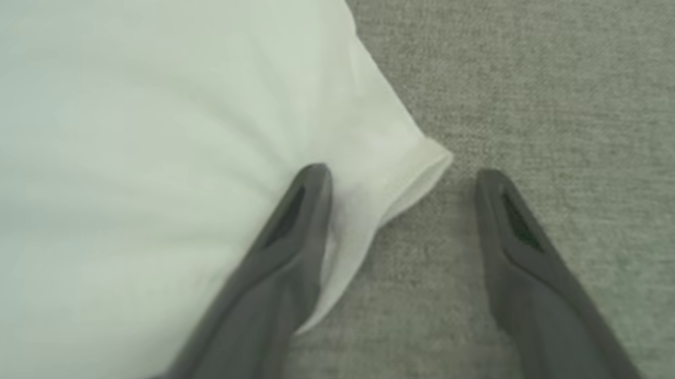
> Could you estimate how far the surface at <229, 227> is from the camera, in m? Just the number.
0.092
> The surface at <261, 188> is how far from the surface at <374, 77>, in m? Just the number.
0.033
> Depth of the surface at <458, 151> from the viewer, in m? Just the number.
0.097
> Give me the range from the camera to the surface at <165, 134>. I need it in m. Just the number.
0.097
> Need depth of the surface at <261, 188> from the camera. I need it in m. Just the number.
0.096
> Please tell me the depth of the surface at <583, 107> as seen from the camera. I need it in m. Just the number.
0.105
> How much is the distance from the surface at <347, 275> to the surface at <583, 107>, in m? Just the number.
0.064
